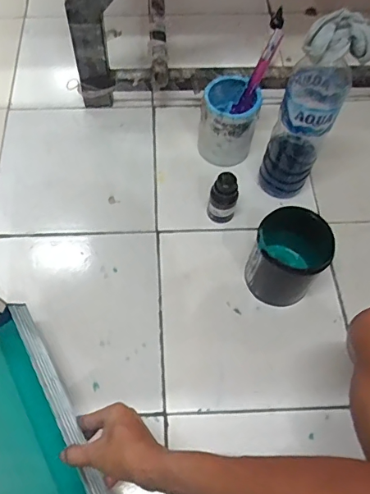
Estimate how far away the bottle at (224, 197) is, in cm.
79.6
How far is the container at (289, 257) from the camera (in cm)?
71.4
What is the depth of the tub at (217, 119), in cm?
85.5
